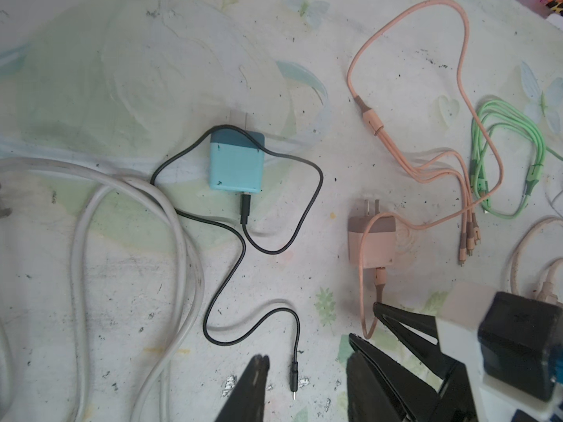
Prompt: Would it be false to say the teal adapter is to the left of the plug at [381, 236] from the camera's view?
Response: no

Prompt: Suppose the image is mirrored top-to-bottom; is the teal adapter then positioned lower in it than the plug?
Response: yes

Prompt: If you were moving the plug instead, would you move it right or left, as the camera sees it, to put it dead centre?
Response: left

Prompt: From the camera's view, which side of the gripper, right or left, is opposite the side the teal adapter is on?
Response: right

